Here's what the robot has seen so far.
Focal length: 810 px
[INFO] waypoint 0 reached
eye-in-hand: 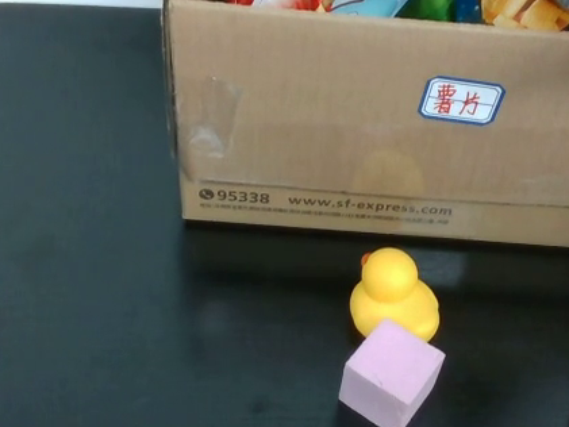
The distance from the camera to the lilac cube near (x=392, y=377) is 39.3 centimetres.
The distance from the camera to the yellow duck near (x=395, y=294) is 43.3 centimetres.
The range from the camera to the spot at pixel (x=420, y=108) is 41.6 centimetres.
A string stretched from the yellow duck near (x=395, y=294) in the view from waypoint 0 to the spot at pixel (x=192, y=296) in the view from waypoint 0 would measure 11.6 centimetres.
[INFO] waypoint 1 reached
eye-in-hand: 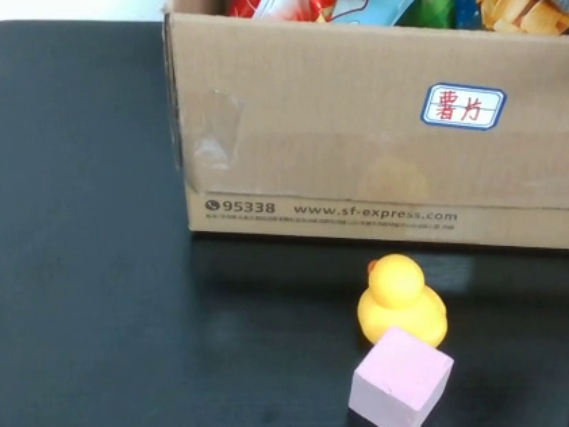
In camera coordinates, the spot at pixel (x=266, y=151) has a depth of 44.3 centimetres.
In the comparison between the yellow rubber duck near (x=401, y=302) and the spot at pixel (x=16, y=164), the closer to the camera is the yellow rubber duck near (x=401, y=302).
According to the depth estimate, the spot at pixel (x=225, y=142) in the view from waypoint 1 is 43.8 centimetres from the camera.
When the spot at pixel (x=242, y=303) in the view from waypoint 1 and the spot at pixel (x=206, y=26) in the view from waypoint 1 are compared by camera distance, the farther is the spot at pixel (x=242, y=303) in the view from waypoint 1.
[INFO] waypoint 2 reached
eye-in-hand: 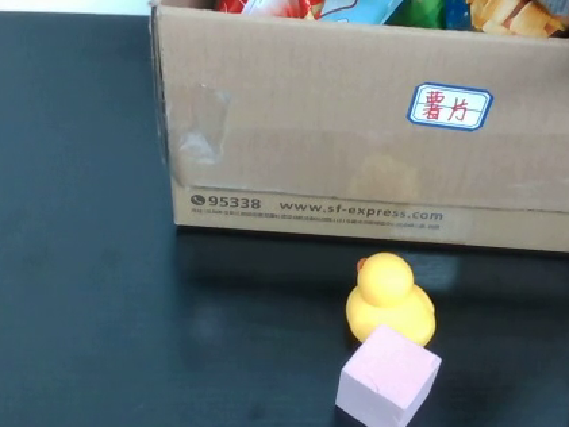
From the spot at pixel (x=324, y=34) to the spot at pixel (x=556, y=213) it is 18.5 centimetres.
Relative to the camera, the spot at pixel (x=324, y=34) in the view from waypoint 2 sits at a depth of 38.3 centimetres.
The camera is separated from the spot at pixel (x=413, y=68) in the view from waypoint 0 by 39.6 centimetres.
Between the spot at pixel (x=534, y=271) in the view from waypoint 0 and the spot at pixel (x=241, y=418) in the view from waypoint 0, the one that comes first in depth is the spot at pixel (x=241, y=418) in the view from waypoint 0.
